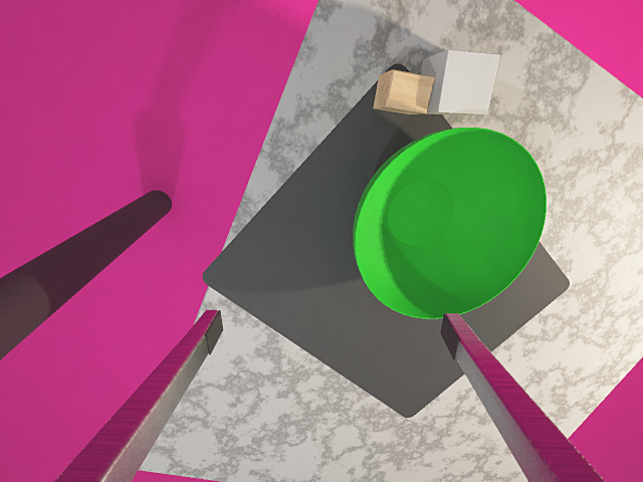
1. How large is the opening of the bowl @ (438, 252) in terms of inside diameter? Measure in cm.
22.5 cm.
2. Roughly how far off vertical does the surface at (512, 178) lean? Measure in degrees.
29°.
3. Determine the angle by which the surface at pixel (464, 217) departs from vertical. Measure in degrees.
59°.
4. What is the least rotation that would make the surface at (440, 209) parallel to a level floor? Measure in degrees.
0°.
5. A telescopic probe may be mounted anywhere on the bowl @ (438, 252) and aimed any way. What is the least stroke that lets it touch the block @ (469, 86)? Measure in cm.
1.7 cm.
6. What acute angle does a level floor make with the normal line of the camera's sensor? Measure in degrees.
67°.
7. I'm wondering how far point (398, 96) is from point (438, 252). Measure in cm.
22.3 cm.
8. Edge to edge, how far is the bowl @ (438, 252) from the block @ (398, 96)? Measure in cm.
2.4 cm.
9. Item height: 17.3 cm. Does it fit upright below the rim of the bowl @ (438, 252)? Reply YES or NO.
NO.
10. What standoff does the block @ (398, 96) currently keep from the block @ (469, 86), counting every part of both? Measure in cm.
0.4 cm.
